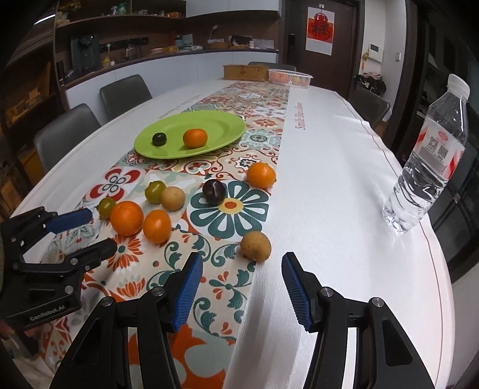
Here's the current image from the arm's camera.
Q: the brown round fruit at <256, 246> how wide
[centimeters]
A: 2.8
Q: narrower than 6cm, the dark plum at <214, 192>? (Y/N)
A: Y.
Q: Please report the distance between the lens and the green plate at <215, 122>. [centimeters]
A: 36.7
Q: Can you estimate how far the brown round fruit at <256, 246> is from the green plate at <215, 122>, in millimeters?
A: 311
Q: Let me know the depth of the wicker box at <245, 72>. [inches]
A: 33.6
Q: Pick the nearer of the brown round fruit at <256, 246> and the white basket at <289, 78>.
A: brown round fruit
